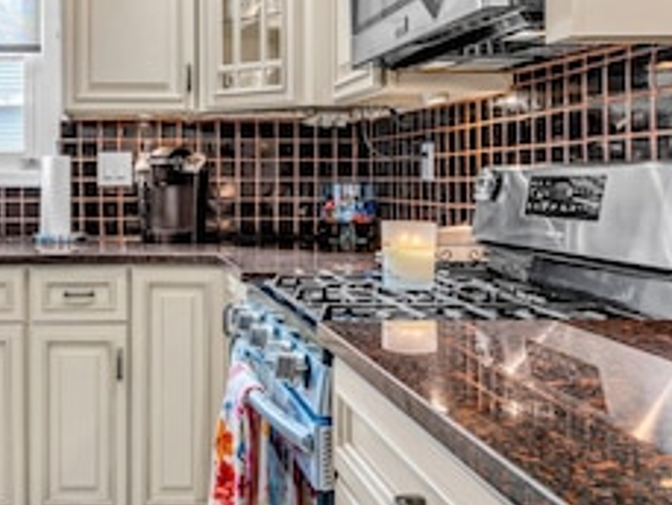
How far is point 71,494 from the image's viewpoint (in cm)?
268

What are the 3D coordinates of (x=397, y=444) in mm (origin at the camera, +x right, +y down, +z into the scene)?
(59, 212, 1089)

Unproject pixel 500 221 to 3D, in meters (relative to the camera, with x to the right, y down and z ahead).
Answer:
(0.32, -0.07, 2.04)

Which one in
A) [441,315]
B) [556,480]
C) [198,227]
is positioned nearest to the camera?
[556,480]

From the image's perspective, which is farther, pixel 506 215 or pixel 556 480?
pixel 506 215

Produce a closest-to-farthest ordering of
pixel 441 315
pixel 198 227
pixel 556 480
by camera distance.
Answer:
pixel 556 480
pixel 441 315
pixel 198 227

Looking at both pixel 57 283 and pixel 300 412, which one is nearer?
pixel 300 412

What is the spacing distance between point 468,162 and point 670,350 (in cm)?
142

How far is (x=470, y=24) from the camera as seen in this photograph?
157 centimetres

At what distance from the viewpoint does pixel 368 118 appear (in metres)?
3.34

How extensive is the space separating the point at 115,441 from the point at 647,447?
7.02ft

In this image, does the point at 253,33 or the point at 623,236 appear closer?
the point at 623,236

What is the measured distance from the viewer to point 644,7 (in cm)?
136

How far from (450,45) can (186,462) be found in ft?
4.96

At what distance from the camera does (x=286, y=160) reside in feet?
11.0

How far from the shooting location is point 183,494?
2754mm

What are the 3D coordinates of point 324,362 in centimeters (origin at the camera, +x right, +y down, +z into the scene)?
(-3, 17, 146)

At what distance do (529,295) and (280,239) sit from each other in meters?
1.59

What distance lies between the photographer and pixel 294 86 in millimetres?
2738

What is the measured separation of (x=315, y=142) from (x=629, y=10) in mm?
2080

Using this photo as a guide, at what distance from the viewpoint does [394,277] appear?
198cm

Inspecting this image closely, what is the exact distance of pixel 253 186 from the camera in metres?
3.33

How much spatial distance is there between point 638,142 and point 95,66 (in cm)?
179
